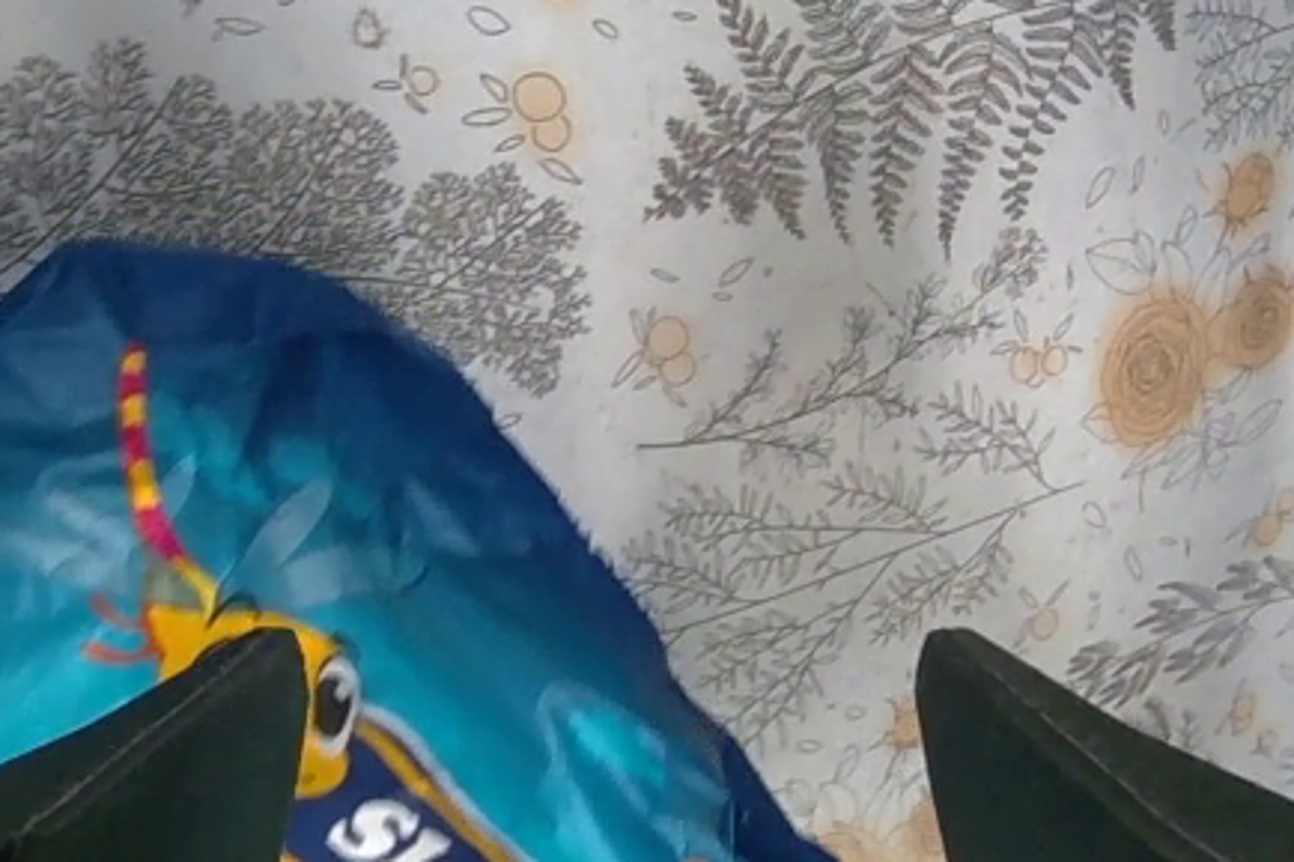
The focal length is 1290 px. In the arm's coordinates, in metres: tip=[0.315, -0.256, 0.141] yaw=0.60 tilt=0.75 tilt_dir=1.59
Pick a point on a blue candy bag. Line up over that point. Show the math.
Blue candy bag: at (195, 463)
Going straight down, the gripper lands at: (448, 504)
Gap right in the image: about -0.034 m
Gap up in the image: about 0.007 m
Image right, in the arm's axes = (cos(yaw), sin(yaw)) = (cos(0.60), sin(0.60)) = (0.825, 0.565)
Image up, in the arm's axes = (-sin(yaw), cos(yaw)) = (-0.565, 0.825)
Move = gap right * image right + gap up * image up = -0.034 * (0.825, 0.565) + 0.007 * (-0.565, 0.825) = (-0.032, -0.013) m
Target = tip + move = (0.315, -0.256) + (-0.032, -0.013) = (0.283, -0.269) m
Distance to move = sqrt((-0.032)^2 + (-0.013)^2) = 0.035 m
Already lined up (within 0.02 m)? 0.035 >= 0.02, so no
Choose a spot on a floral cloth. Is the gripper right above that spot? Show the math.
Floral cloth: at (1003, 141)
Going straight down, the gripper lands at: (448, 504)
Gap right in the image: about 0.167 m
Gap up in the image: about 0.053 m
Image right, in the arm's axes = (cos(yaw), sin(yaw)) = (cos(0.60), sin(0.60)) = (0.825, 0.565)
Image up, in the arm's axes = (-sin(yaw), cos(yaw)) = (-0.565, 0.825)
Move = gap right * image right + gap up * image up = 0.167 * (0.825, 0.565) + 0.053 * (-0.565, 0.825) = (0.108, 0.138) m
Target = tip + move = (0.315, -0.256) + (0.108, 0.138) = (0.423, -0.118) m
Distance to move = sqrt(0.108^2 + 0.138^2) = 0.175 m
Lined up (within 0.02 m)? 0.175 >= 0.02, so no
